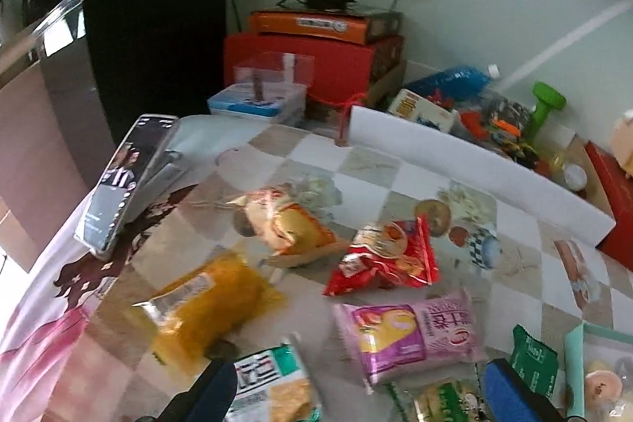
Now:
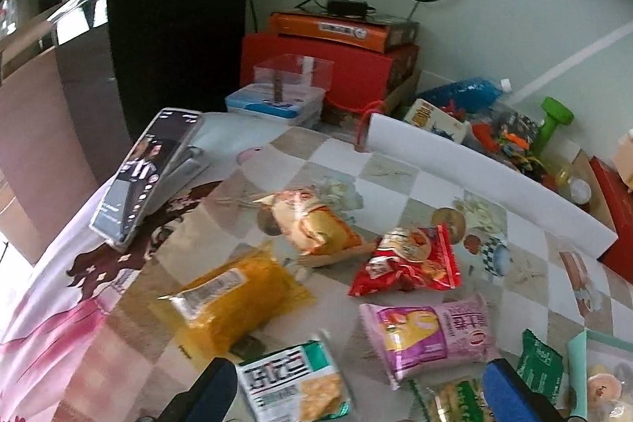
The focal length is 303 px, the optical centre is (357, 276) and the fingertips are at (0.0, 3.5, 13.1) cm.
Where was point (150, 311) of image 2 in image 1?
[126, 318]
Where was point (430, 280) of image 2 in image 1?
[406, 277]
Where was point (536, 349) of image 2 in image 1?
[528, 346]
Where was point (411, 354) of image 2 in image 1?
[386, 356]
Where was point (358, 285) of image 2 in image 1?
[333, 284]
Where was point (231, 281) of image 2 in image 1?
[199, 285]
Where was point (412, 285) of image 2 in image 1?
[390, 282]
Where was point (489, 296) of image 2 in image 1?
[476, 290]
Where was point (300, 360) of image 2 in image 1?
[269, 364]
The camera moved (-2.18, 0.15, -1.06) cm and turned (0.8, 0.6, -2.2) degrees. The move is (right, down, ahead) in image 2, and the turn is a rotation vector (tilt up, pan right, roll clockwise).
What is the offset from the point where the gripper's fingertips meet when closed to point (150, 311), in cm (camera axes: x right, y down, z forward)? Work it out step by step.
In image 1: (126, 318)
Lens distortion: too large to triangulate
Estimated depth ≈ 19.0 cm
Right of the camera ≈ -15.8 cm
Down from the camera ≈ 2.6 cm
From the fingertips = (right, down, depth) - fingertips = (-15.8, 2.6, 19.0) - (0.0, 3.5, 13.1) = (-15.8, -0.9, 5.9) cm
Between the fingers? no
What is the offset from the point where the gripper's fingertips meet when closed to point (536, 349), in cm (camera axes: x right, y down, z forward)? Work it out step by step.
In image 1: (528, 346)
Lens distortion: too large to triangulate
Estimated depth ≈ 22.1 cm
Right of the camera ≈ 15.3 cm
Down from the camera ≈ 6.2 cm
From the fingertips = (right, down, depth) - fingertips = (15.3, 6.2, 22.1) - (0.0, 3.5, 13.1) = (15.3, 2.7, 9.0) cm
Between the fingers? no
